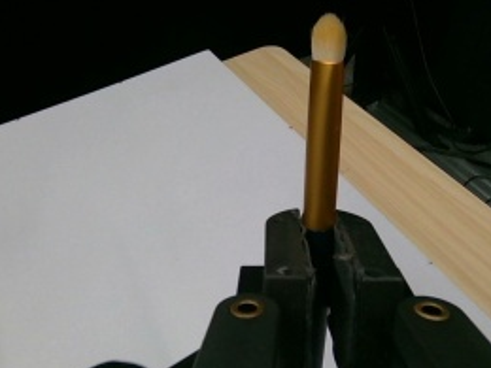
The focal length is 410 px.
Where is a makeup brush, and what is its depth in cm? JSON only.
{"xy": [320, 214], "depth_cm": 9.3}
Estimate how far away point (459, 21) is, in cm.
115.5
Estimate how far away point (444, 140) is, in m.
1.386
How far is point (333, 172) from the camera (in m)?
0.091
